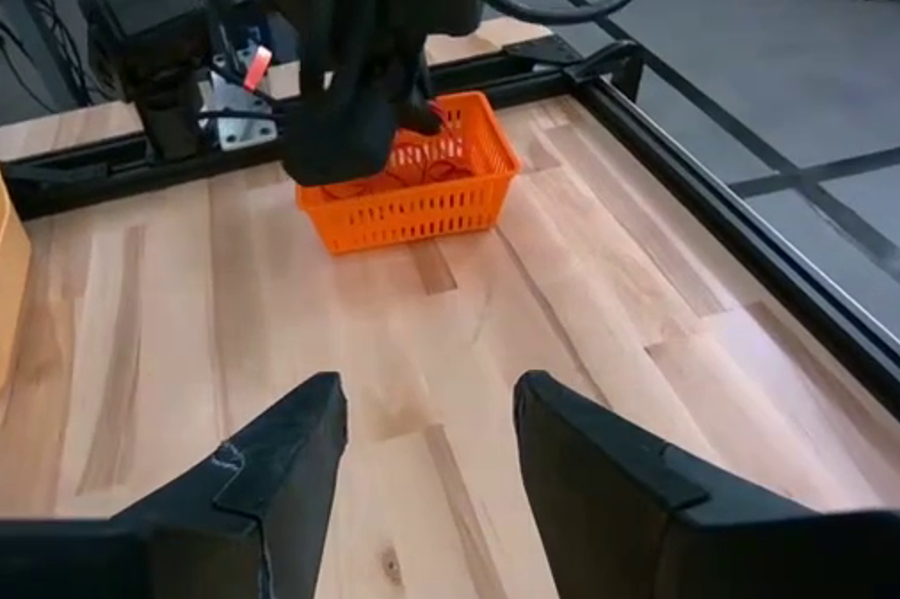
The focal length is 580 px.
How far is it from the fingertips to the orange basket at 434,208, in inches?
It measures 12.0 in.
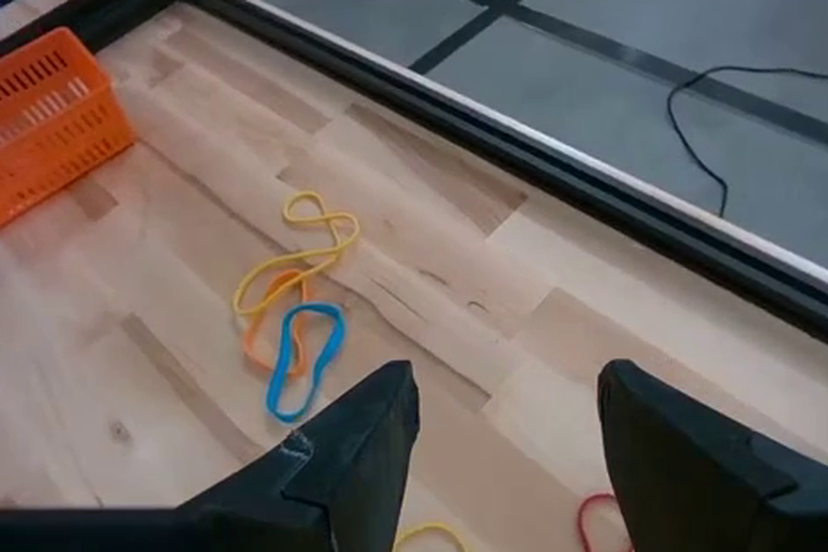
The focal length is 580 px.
How far is it from the fingertips to the orange basket at 61,114, in inches?
It measures 17.4 in.
